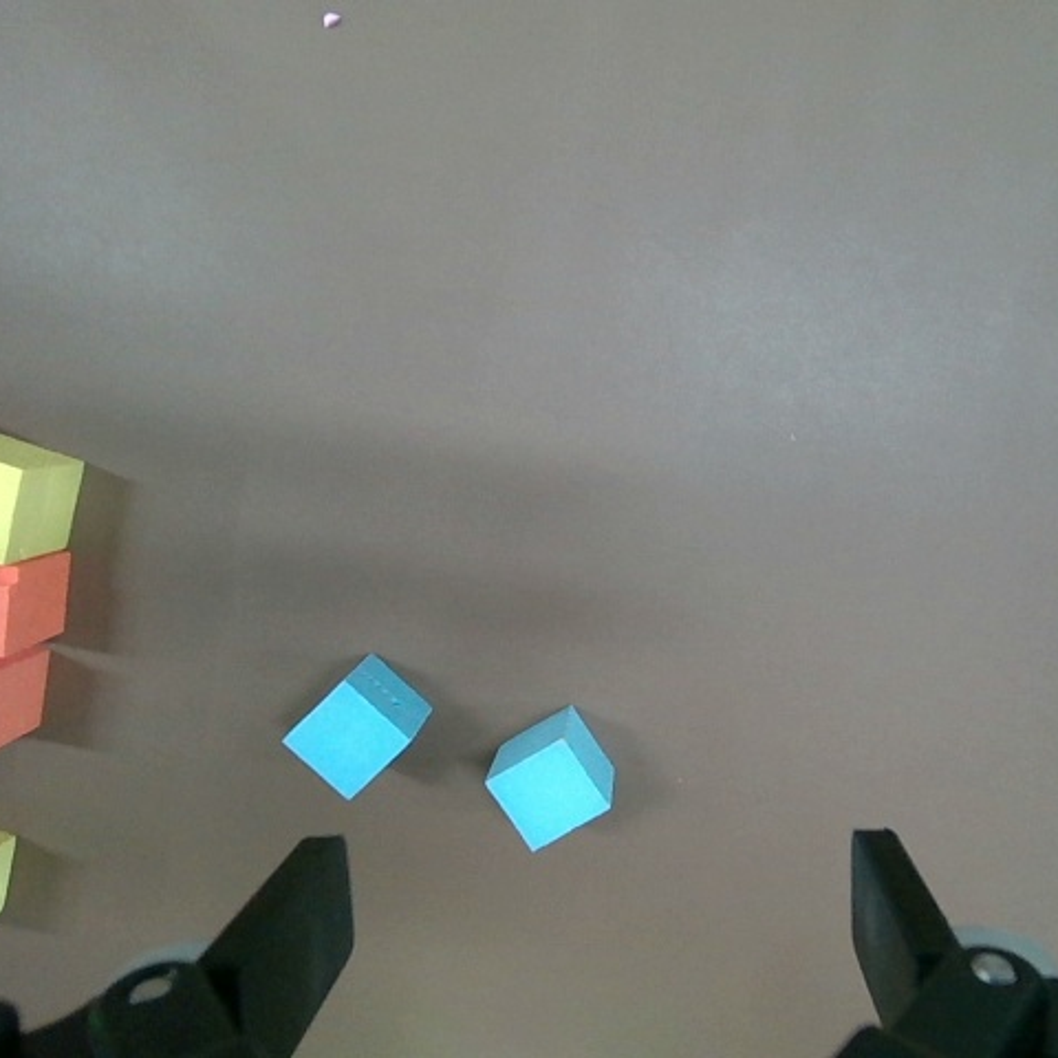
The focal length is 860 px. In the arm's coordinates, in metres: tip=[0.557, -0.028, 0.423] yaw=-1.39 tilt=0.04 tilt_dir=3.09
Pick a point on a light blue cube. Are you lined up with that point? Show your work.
Light blue cube: at (549, 776)
Where the gripper would land: (643, 523)
Offset right in the picture ≈ -0.062 m
Offset up in the picture ≈ -0.158 m
Picture right, in the arm's axes = (cos(yaw), sin(yaw)) = (cos(-1.39), sin(-1.39)) = (0.180, -0.984)
Picture up, in the arm's axes = (-sin(yaw), cos(yaw)) = (0.984, 0.180)
Move = offset right · picture right + offset up · picture up = -0.062 · (0.180, -0.984) + (-0.158) · (0.984, 0.180) = (-0.167, 0.033) m
Goal = tip + move = (0.557, -0.028) + (-0.167, 0.033) = (0.390, 0.005) m
Length of the move = √((-0.167)² + 0.033²) = 0.170 m
Lined up (within 0.02 m)? 0.170 ≥ 0.02, so no
